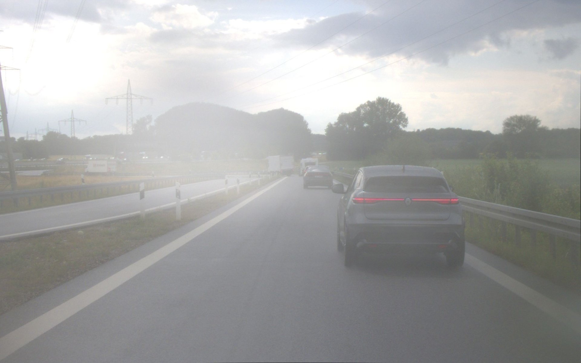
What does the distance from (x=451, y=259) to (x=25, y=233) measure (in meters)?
11.9

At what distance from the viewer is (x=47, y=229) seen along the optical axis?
24135 millimetres

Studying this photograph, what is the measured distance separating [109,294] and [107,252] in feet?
18.7

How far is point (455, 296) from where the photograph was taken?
12066 millimetres

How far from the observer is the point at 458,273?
553 inches

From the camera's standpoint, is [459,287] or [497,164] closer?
[459,287]

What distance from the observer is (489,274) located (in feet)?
47.1

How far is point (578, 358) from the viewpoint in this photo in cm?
831

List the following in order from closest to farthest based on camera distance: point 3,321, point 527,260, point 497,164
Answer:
point 3,321, point 527,260, point 497,164

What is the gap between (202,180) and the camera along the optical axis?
29.1m

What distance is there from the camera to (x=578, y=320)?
10431mm

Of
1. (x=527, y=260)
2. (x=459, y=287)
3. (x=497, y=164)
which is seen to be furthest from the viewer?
(x=497, y=164)

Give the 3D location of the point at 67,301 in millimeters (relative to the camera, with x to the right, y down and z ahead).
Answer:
(-2442, 1357, 11481)

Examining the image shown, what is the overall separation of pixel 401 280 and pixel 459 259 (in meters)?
0.85

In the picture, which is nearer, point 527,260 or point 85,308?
point 85,308

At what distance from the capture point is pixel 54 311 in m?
10.6

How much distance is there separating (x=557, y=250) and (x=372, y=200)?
4681mm

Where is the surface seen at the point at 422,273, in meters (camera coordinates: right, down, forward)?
(1.82, 1.28, 14.04)

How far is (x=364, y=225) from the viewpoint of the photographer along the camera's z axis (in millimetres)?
14132

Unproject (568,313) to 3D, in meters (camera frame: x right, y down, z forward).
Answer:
(2.95, 1.42, 10.93)

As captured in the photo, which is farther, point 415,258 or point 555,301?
point 415,258

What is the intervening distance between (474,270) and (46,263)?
701 centimetres

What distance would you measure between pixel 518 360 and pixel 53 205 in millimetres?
38405
